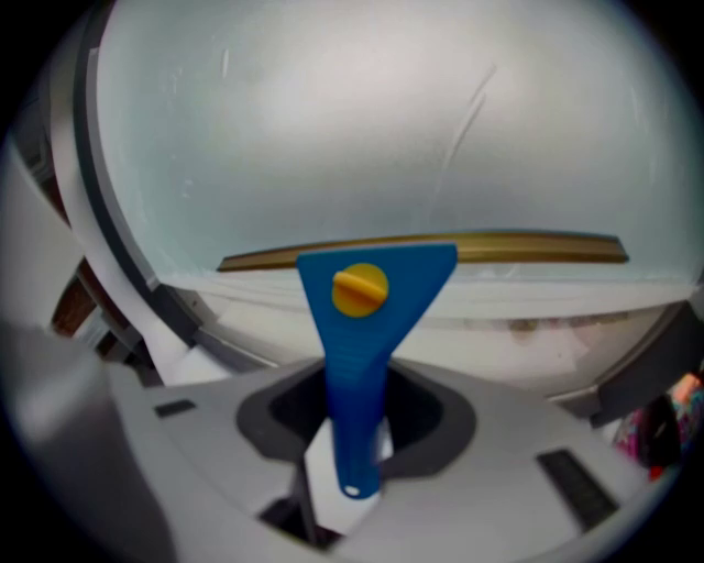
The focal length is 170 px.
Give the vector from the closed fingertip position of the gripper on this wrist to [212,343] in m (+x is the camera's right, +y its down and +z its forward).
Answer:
(-0.668, 0.265, 0.504)

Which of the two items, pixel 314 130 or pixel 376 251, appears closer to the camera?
pixel 376 251

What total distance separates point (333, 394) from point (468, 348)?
0.58 meters

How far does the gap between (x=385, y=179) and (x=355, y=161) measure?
126mm

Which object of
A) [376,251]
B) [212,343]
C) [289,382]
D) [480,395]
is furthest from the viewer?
[212,343]

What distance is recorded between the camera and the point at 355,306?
0.286 feet

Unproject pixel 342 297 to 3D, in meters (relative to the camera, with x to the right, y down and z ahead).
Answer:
(-0.007, 0.011, 0.089)

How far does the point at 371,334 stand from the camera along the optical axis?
8.5cm

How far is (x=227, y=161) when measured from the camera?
1.975 ft

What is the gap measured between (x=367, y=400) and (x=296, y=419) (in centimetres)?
4.1

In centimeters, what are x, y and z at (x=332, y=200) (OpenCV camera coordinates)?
(-8.4, -28.5, 58.4)

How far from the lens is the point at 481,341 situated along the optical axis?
1.547 feet

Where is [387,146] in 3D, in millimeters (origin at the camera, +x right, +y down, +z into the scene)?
(111, -446, 476)

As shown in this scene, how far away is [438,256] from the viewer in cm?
8.4

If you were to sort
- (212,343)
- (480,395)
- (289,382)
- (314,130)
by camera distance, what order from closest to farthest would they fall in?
(480,395) → (289,382) → (314,130) → (212,343)

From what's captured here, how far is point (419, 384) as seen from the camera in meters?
0.06

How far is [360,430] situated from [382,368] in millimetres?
46

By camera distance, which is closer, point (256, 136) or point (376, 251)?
point (376, 251)

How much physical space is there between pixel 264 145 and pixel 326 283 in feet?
2.69

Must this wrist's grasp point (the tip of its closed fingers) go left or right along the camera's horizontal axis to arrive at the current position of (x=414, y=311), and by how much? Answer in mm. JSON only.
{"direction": "right", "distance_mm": 38}

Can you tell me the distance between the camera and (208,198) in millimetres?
695

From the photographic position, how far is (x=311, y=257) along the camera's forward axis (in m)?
0.10

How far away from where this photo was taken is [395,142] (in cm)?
46.5

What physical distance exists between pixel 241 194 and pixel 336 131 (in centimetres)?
51.6

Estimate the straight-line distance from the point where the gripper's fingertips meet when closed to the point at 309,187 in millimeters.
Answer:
643

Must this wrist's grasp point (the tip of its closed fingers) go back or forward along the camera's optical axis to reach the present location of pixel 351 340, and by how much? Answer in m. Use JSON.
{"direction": "back", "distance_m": 0.020}
